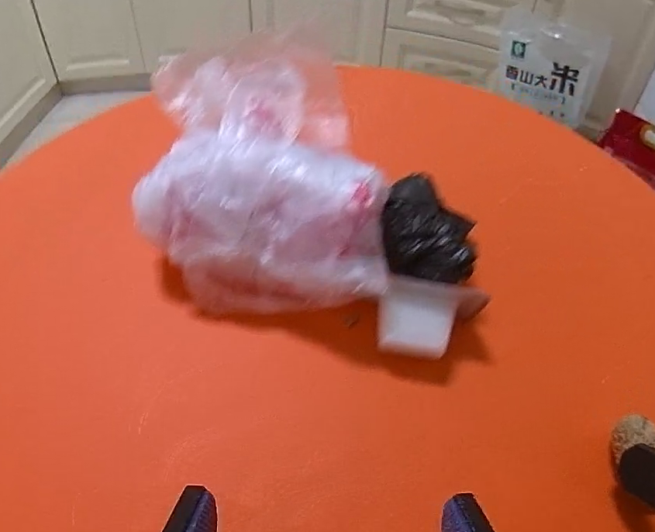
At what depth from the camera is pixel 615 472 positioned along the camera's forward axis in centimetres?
21.1

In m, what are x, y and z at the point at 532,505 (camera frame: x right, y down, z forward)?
(0.099, 0.108, 0.203)

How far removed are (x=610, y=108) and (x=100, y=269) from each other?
1.654 m

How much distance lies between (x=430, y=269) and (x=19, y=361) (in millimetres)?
227

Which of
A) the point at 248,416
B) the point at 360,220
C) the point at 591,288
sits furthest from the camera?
the point at 591,288

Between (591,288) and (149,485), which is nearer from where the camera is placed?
(149,485)

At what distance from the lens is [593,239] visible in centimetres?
31.0

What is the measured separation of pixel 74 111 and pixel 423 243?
194.5 centimetres

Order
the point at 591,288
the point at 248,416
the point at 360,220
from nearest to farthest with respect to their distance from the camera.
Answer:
the point at 360,220 < the point at 248,416 < the point at 591,288

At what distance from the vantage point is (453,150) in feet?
1.164

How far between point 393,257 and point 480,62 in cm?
150.2

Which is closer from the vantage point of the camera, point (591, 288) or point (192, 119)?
point (192, 119)

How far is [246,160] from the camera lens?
197mm

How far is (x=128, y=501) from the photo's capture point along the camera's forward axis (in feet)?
0.659

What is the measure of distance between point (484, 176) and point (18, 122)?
1.833 meters

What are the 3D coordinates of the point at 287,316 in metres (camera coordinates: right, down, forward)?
(-0.021, 0.026, 0.262)

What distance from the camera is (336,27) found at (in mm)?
1519

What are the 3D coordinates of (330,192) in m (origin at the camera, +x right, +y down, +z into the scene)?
(0.001, -0.028, 0.189)

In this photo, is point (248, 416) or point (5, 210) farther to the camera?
point (5, 210)

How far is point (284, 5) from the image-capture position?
4.888 feet

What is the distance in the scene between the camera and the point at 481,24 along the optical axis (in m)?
1.373

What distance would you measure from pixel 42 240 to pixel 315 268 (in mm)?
213

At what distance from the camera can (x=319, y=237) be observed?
191 millimetres
